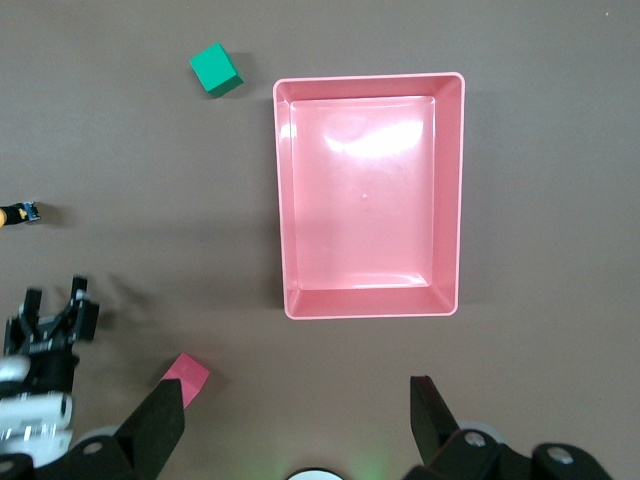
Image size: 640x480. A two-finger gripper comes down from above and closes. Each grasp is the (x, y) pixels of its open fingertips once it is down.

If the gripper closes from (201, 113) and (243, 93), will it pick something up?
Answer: No

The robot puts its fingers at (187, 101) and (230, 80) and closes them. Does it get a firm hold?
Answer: No

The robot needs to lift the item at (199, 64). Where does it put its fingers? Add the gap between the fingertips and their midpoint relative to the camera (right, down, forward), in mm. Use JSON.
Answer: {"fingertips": [[198, 85], [240, 59]], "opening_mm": 70, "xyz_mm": [-147, -241, 548]}

